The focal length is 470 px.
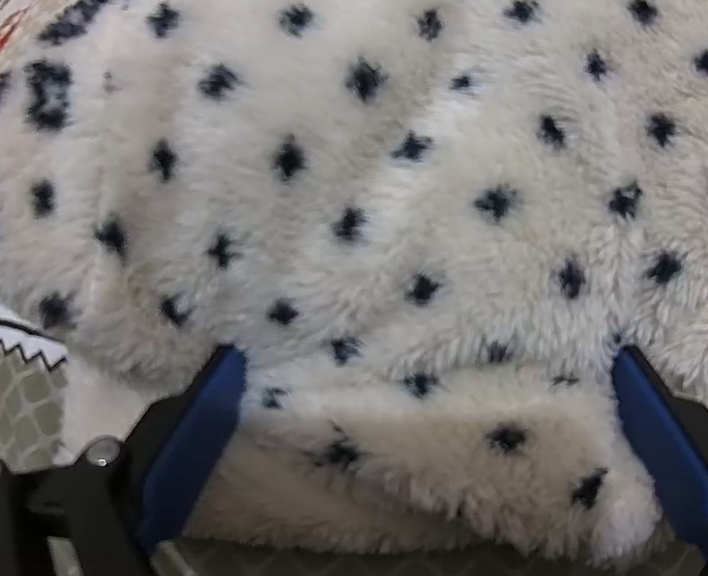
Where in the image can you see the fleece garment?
(457, 178)

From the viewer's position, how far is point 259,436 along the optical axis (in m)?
0.10

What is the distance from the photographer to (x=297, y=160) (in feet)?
0.32

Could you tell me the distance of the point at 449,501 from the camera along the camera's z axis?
87 millimetres

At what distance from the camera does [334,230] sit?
0.10 metres

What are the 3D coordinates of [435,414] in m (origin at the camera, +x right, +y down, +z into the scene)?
(0.016, 0.027, 0.095)

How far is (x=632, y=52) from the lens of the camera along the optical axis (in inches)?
3.54

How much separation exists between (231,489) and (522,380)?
6.9 centimetres

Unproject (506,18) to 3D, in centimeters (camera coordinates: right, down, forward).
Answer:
(3.6, -6.6, 9.7)

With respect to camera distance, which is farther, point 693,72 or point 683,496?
point 693,72

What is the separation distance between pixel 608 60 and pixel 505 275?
60 mm

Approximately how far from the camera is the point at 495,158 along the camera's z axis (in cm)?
9.7

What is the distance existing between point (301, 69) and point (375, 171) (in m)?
0.03

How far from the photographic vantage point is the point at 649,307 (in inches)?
3.62

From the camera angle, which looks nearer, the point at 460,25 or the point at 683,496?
the point at 683,496

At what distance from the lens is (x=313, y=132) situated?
0.10 m
